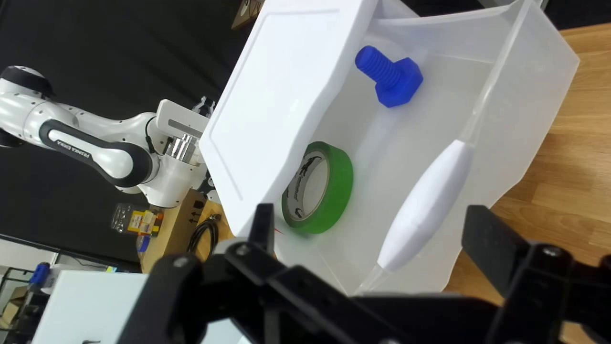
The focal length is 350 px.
more distant of point (302, 317) / point (256, 143)	point (256, 143)
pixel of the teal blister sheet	Teal blister sheet not visible
range to the open drawer at (458, 91) (inches)	11.8
can see the green tape roll	Yes
lens-to-point (96, 239) distance (inches)	78.3
white grip pixel	(427, 208)
